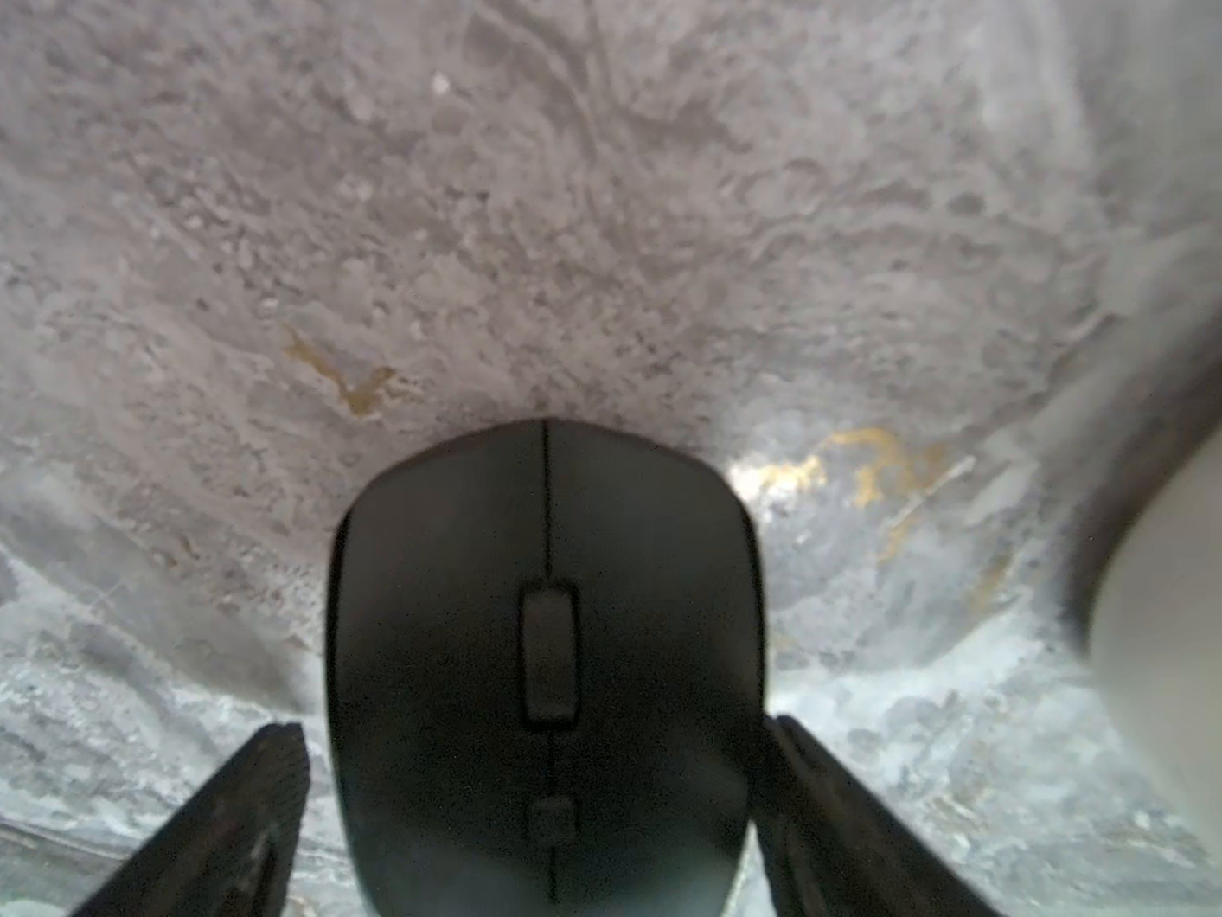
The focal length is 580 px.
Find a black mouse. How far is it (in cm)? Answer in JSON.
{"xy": [567, 731], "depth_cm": 7.2}
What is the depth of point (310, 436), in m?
0.078
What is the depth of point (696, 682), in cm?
7.5
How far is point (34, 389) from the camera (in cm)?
7.4
